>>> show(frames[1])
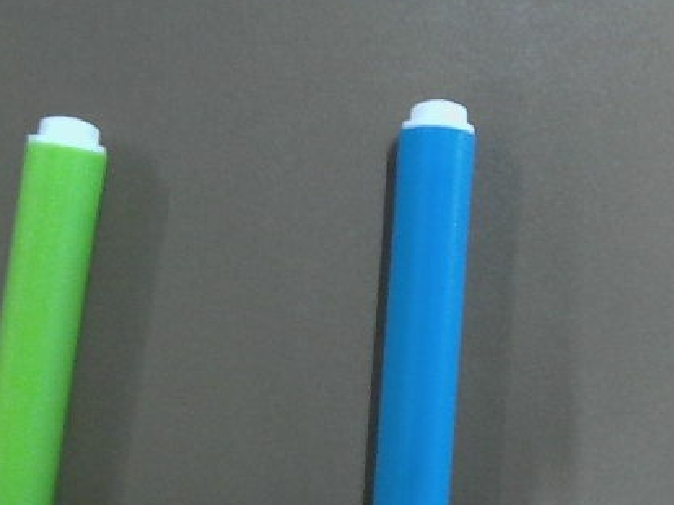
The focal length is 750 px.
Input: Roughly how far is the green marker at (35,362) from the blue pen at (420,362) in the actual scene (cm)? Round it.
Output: About 8 cm.
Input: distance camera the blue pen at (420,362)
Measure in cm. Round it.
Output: Close to 15 cm.
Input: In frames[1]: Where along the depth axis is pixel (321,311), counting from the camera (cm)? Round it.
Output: I'd estimate 16 cm.
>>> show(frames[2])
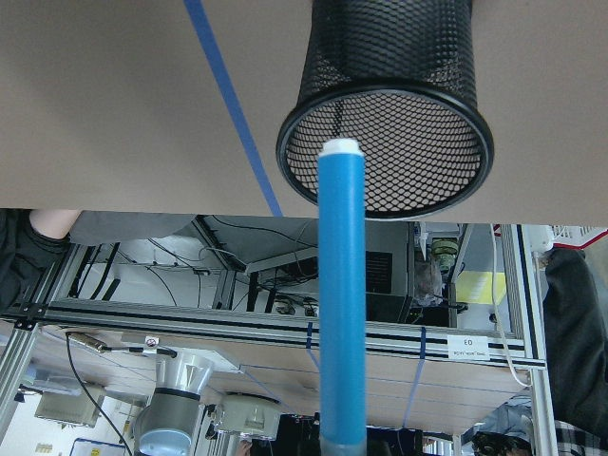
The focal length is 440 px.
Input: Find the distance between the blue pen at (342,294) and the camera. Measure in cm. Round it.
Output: 12 cm or so.
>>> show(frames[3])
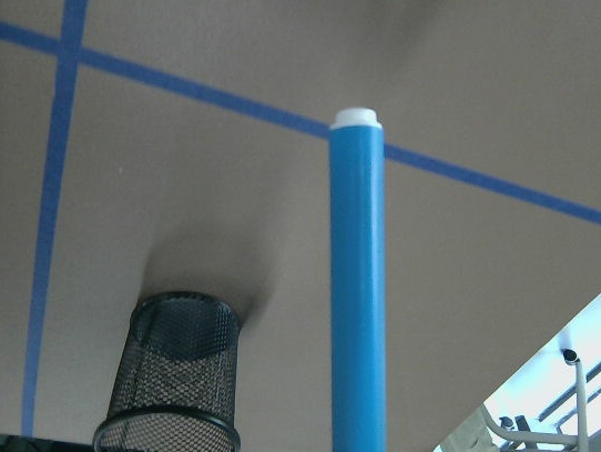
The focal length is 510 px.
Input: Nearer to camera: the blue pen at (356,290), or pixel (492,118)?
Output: Going with the blue pen at (356,290).
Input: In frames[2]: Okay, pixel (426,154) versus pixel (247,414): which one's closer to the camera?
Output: Pixel (426,154).
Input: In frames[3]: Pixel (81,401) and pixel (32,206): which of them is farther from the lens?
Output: Looks like pixel (81,401).
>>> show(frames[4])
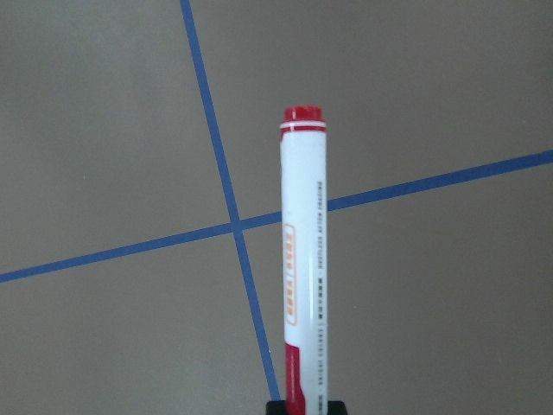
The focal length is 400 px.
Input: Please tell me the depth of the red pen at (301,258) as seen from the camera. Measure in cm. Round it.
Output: Roughly 12 cm.
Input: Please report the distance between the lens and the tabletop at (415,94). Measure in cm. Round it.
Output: The camera is 34 cm from the tabletop at (415,94).
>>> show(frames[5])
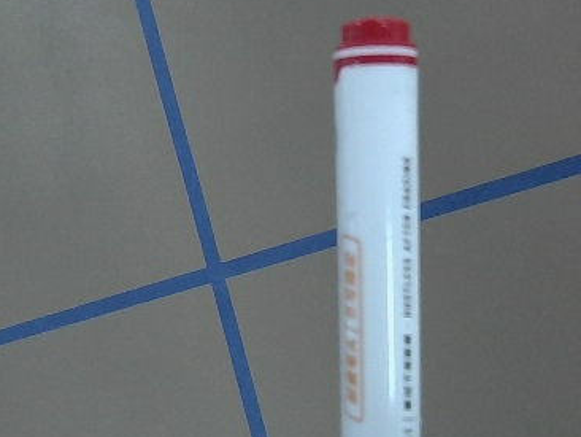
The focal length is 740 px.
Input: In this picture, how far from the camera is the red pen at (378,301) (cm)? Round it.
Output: It's about 12 cm away.
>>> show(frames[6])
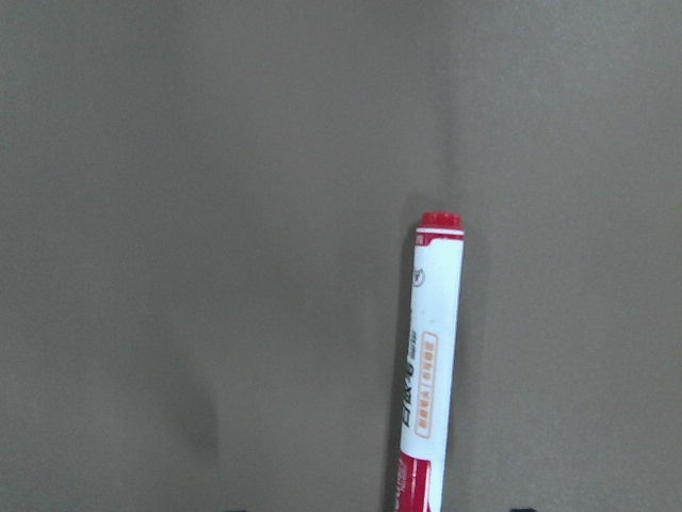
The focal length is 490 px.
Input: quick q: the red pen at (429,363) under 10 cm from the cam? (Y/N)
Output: N.
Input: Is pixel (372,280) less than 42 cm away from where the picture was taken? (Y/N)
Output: Y.
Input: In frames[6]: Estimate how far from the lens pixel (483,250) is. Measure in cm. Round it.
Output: That's 17 cm.
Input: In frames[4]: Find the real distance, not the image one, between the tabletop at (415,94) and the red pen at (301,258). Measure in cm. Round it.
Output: Approximately 27 cm.
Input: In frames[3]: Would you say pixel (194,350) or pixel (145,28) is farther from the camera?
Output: That's pixel (194,350).
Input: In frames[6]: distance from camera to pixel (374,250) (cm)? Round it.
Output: Estimated at 18 cm.
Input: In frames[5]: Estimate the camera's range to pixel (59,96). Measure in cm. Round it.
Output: Roughly 50 cm.
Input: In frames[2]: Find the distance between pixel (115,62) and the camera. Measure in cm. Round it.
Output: Looks like 29 cm.
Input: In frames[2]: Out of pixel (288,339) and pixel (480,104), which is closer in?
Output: Pixel (480,104) is closer to the camera.
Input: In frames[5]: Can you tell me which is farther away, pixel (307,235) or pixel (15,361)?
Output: Pixel (15,361), by depth.
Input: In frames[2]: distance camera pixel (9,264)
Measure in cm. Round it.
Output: It's about 103 cm away.
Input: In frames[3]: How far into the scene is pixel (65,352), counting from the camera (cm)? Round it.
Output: Maybe 43 cm.
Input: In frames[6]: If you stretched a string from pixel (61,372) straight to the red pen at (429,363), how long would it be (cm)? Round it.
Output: Close to 13 cm.
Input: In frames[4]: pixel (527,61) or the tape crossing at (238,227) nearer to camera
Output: Pixel (527,61) is nearer.
